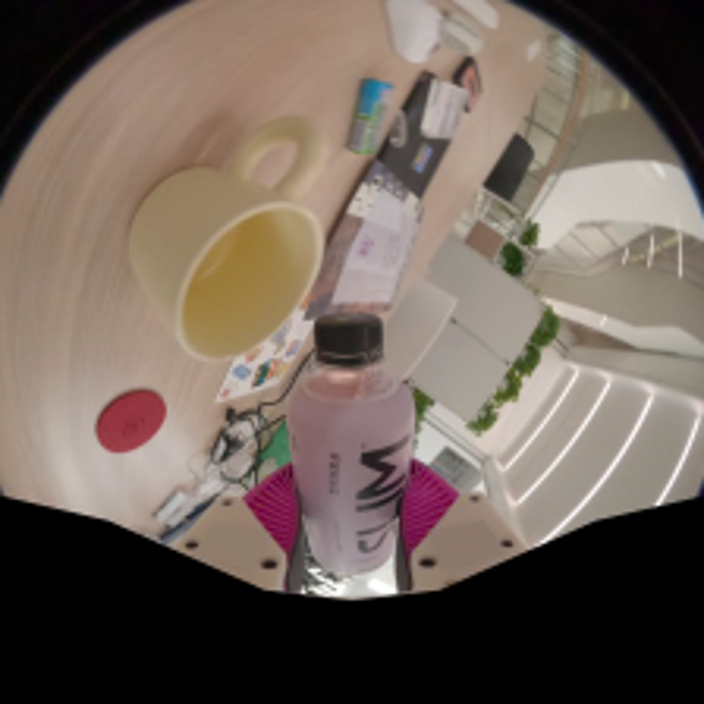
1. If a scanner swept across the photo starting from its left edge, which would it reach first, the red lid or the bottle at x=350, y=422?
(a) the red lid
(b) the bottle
a
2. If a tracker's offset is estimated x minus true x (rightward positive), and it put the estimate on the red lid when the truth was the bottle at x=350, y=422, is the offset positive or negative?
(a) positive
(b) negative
b
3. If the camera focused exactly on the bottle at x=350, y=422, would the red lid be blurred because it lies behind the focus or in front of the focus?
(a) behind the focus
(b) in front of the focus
a
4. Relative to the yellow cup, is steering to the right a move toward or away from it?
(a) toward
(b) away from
b
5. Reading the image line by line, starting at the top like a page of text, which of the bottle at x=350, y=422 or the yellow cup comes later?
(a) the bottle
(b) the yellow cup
a
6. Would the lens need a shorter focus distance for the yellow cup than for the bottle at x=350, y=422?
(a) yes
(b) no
b
